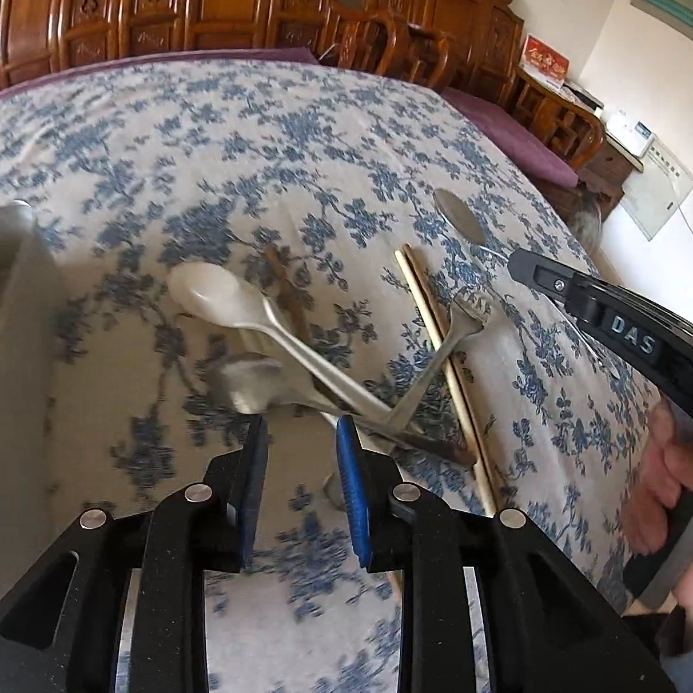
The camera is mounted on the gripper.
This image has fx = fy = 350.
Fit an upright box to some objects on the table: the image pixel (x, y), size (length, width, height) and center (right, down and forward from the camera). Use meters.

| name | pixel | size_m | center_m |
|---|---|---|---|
| metal spoon | [463, 324] | [0.090, 0.023, 0.017] | [0.046, 0.009, 0.189] |

